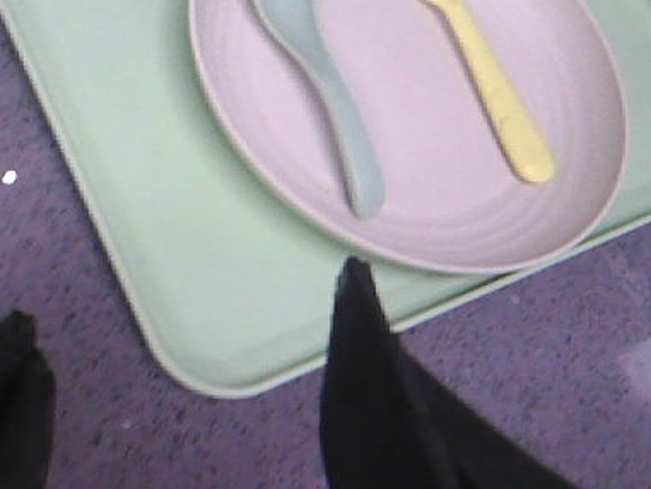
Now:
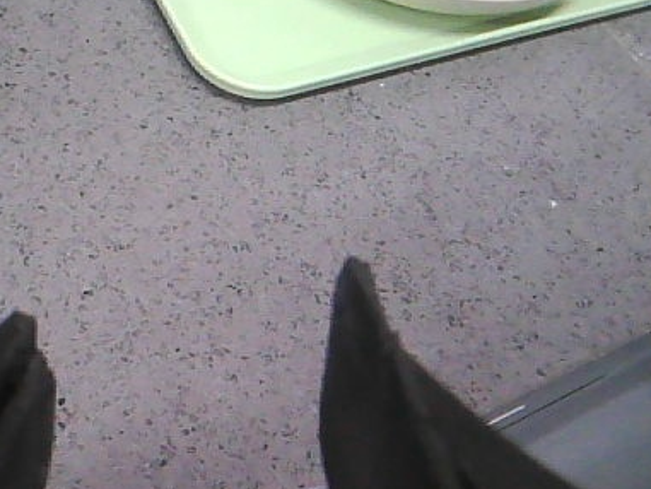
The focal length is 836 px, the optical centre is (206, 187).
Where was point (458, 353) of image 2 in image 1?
out of view
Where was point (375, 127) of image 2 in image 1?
hidden
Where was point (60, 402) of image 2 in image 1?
out of view
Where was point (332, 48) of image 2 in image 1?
[310, 307]
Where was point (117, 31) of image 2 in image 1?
[68, 301]
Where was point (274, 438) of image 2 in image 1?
out of view
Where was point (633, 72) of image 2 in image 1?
[623, 309]
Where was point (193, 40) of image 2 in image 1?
[156, 309]
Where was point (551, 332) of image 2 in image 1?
out of view
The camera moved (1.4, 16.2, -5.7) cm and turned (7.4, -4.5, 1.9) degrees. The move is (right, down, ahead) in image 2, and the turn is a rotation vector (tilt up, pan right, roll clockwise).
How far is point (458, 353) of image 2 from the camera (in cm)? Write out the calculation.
In image 1: out of view, so can't triangulate
Depth by eye ≈ 32.7 cm
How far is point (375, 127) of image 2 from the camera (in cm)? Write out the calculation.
In image 1: hidden, so can't triangulate
Depth by eye ≈ 38.4 cm
